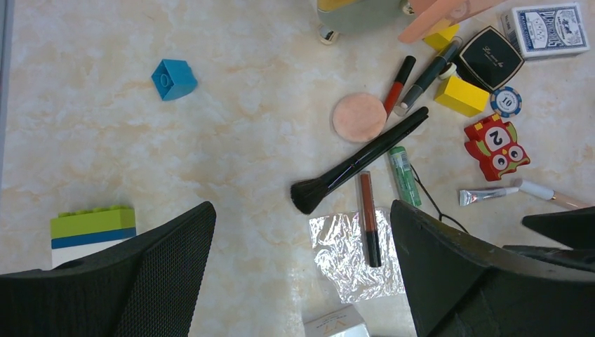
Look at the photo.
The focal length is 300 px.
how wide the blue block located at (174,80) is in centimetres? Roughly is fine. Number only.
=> 4
